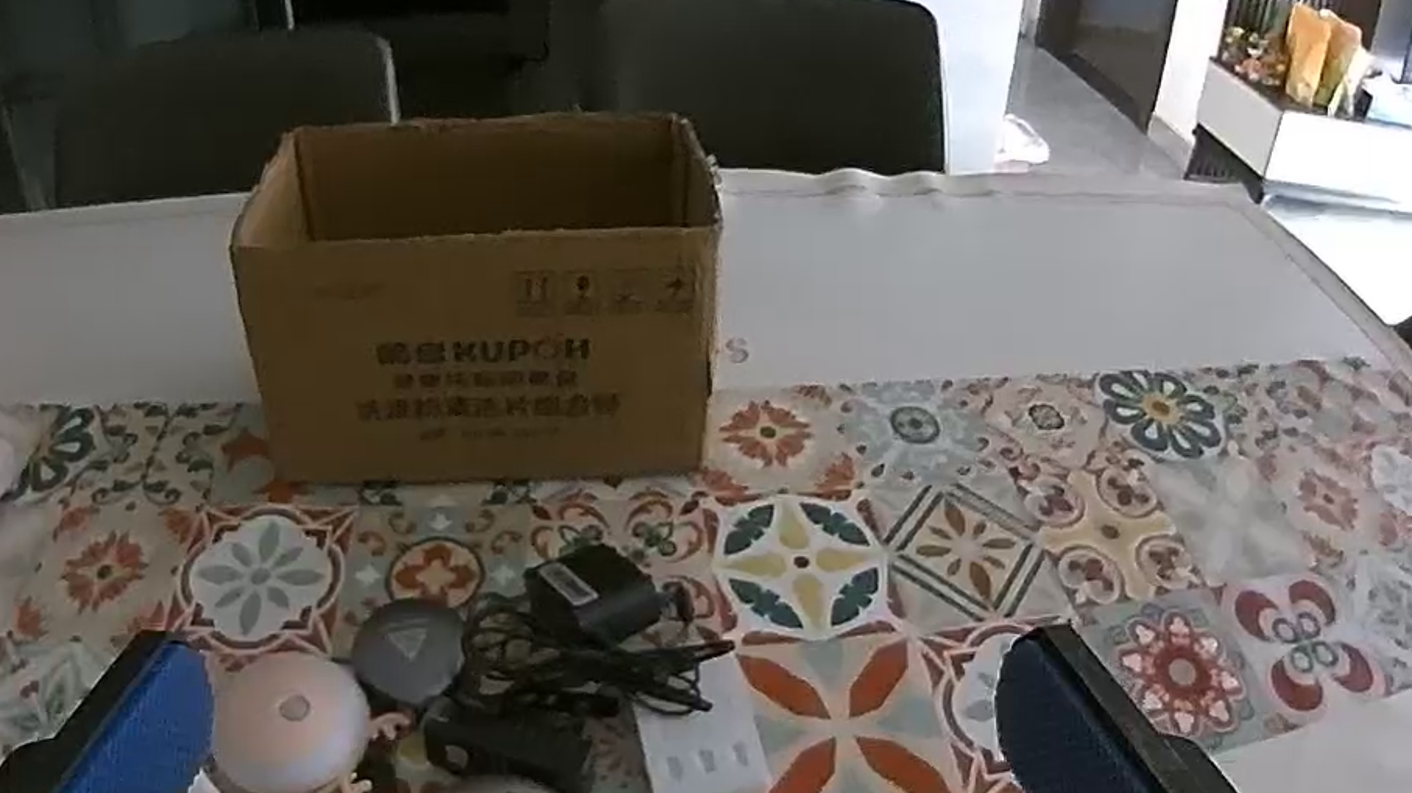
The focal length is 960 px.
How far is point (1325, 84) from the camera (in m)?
2.013
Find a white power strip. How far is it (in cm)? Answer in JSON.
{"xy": [705, 761], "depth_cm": 36.4}
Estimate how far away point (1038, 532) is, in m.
0.479
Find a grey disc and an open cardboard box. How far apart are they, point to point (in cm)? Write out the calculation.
Grey disc: pixel (409, 652), depth ≈ 39.5 cm
Open cardboard box: pixel (479, 321), depth ≈ 44.1 cm
Offset in the image plane ≈ 14.6 cm
Depth offset = 44.1 − 39.5 = 4.6 cm
Total distance = √(offset in the image plane² + depth offset²) = √(14.6² + 4.6²) = 15.3 cm
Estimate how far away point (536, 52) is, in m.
1.804
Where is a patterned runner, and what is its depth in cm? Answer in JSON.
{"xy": [1055, 524], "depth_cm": 48.3}
